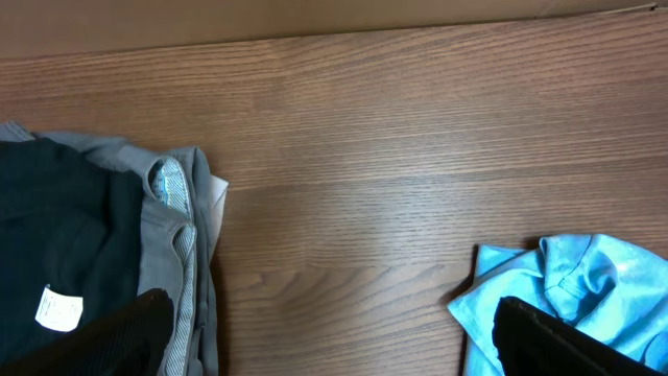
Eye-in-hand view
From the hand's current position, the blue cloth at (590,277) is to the right.
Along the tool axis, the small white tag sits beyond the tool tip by 0.12 metres.
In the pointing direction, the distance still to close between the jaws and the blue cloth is 0.18 metres.
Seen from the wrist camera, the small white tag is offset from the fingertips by 0.21 metres left.
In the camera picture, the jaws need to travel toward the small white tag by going down.
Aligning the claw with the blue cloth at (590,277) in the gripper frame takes 0.24 metres right and 0.14 metres down.
